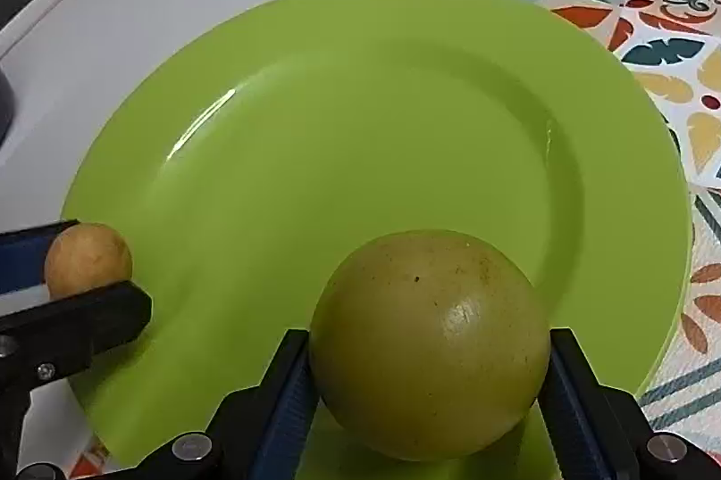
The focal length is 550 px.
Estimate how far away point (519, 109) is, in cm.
19.7
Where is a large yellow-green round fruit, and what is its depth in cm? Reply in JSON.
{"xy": [434, 357], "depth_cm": 9.0}
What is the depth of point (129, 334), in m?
0.131
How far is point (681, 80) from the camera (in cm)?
21.4
